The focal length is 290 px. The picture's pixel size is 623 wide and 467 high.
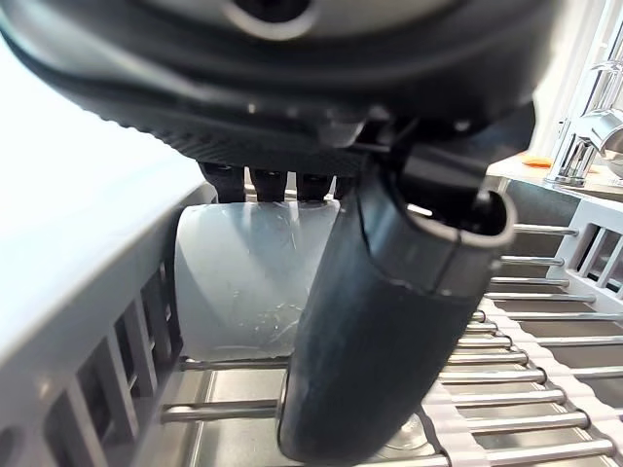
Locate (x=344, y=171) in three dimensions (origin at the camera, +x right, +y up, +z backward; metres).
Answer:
(0.005, 0.019, -0.081)

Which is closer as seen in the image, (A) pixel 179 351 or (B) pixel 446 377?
(A) pixel 179 351

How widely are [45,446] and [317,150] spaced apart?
0.292 feet

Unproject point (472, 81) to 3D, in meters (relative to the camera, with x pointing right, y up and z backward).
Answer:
(0.022, 0.024, -0.044)

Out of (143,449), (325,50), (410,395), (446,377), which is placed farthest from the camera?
(446,377)

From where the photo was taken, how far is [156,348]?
0.108 metres

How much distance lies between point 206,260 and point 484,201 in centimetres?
8.5

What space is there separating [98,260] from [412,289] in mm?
82

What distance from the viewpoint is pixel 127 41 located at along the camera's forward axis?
1.71 inches

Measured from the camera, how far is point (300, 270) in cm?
10.3

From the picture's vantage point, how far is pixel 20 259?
80mm

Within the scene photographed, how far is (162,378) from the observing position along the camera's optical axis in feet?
0.371

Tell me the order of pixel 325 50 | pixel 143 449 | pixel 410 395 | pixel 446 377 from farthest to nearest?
pixel 446 377 > pixel 143 449 > pixel 410 395 > pixel 325 50

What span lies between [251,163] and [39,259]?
0.063 meters

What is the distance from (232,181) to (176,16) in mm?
78

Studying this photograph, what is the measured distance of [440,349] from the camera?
5.8 centimetres

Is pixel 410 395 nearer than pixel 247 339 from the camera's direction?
Yes

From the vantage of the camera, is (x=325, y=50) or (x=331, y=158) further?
(x=331, y=158)

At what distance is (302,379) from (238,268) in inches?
1.81

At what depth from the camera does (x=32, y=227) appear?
0.094 m

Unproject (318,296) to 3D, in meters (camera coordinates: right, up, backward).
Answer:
(-0.001, -0.012, -0.067)

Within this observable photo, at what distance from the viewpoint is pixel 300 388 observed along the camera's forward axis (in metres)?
0.074

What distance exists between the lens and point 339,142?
5.7cm
